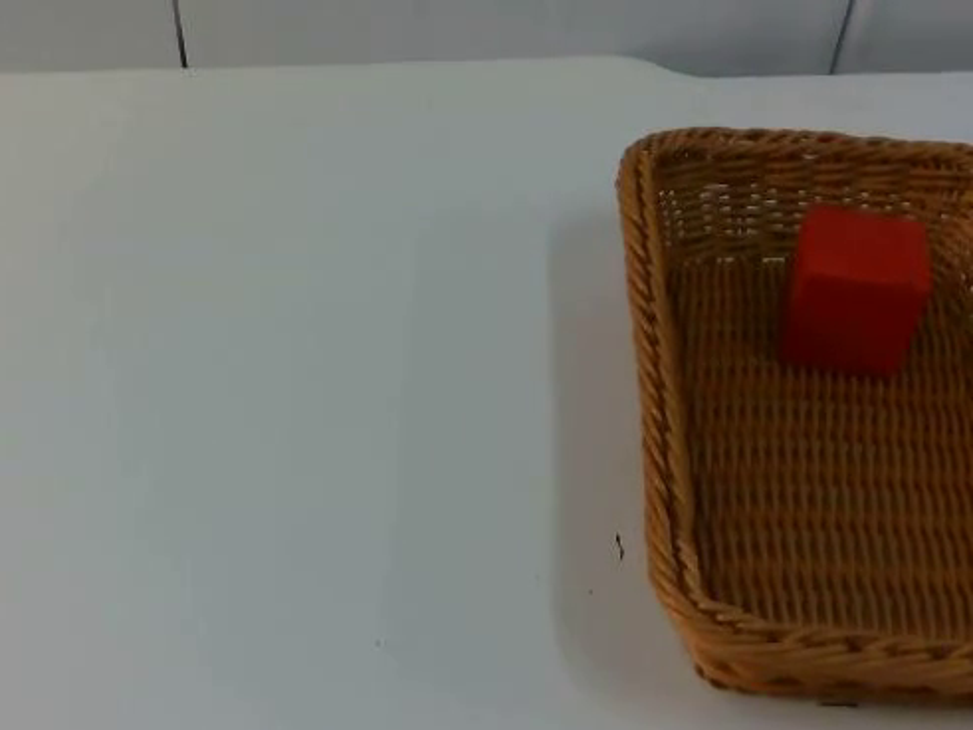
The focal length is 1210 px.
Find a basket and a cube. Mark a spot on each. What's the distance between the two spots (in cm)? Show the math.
Basket: pixel (811, 494), depth ≈ 50.5 cm
Cube: pixel (861, 268), depth ≈ 51.4 cm
Offset in the image plane ≈ 9.8 cm
Depth offset = 51.4 - 50.5 = 0.9 cm
Straight-line distance = √(offset in the image plane² + depth offset²) = √(9.8² + 0.9²) = 9.8 cm
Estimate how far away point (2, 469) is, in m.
0.546
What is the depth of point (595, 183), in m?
0.673
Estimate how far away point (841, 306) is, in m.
0.521
